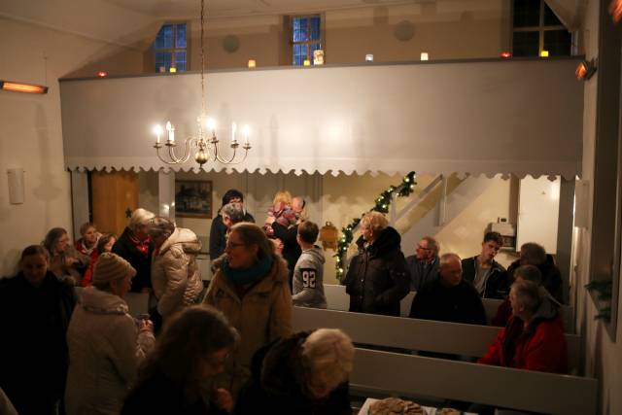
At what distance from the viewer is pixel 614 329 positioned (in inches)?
130

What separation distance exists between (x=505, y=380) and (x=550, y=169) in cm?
317

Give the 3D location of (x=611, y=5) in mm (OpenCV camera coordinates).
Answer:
(1720, -1156, 3092)

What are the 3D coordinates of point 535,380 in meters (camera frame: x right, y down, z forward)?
(1.54, 1.19, 3.73)

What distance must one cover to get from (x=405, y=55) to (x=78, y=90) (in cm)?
542

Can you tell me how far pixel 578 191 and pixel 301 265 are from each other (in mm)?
2731

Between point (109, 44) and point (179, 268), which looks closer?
point (179, 268)

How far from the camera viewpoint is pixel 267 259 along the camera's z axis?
341 centimetres

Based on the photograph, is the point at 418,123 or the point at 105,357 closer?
the point at 105,357

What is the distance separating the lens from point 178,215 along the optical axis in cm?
1189

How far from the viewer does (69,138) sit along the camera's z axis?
8297 millimetres

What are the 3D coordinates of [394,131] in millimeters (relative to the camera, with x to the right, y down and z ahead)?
(1041, -950, 6777)

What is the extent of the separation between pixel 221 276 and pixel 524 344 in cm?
225

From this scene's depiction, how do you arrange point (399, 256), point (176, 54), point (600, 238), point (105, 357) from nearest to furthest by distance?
point (105, 357), point (600, 238), point (399, 256), point (176, 54)

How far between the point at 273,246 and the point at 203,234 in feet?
27.2

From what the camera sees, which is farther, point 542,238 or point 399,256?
point 542,238

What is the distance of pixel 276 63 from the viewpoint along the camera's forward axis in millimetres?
10344

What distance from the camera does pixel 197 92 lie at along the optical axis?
762cm

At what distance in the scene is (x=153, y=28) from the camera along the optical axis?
10102mm

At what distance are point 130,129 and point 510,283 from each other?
5.66m

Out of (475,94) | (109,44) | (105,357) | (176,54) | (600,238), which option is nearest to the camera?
(105,357)

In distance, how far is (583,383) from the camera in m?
3.67

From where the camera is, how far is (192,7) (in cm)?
971
